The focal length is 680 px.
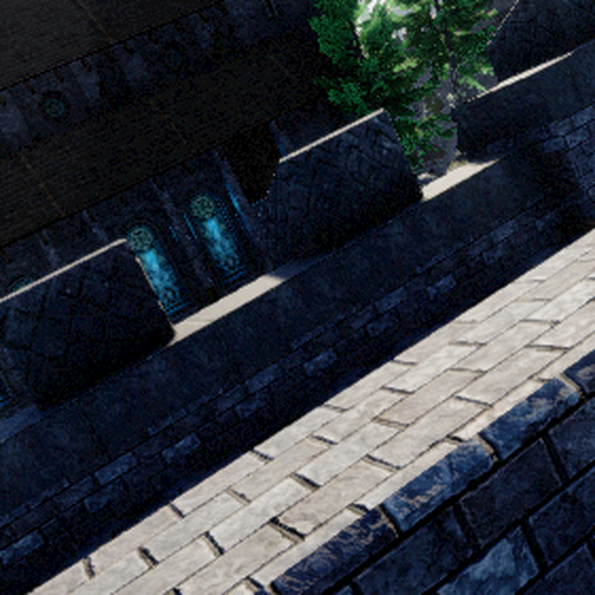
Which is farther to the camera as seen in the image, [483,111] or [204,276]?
[204,276]

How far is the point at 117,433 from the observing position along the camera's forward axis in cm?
549

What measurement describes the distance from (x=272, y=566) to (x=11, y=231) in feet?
82.6

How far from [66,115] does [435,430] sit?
29.6 m

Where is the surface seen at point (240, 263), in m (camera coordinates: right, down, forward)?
(-2.60, -1.45, 28.79)

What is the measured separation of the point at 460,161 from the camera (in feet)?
109

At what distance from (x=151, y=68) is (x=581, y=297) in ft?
99.6

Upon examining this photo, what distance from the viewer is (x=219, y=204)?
2836 centimetres

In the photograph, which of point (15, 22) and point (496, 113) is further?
point (15, 22)

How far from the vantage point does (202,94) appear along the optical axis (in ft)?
95.5

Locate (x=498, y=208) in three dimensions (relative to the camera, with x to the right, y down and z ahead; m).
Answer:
(2.00, -0.91, 7.25)

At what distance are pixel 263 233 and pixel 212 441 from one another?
262cm

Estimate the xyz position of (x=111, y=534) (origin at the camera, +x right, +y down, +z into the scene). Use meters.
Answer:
(-1.51, 1.89, 5.24)

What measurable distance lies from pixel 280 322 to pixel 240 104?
80.6 ft

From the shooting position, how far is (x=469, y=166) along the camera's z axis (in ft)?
25.9

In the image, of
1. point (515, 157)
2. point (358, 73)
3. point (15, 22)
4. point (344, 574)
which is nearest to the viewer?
point (344, 574)

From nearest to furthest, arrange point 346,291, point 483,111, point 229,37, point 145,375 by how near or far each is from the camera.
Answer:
point 145,375, point 346,291, point 483,111, point 229,37

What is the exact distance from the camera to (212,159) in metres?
28.3

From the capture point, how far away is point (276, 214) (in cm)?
706

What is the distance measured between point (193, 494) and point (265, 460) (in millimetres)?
310

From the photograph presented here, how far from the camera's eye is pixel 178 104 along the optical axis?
28.7 m

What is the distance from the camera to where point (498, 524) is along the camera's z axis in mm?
2085

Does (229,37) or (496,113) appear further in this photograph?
(229,37)
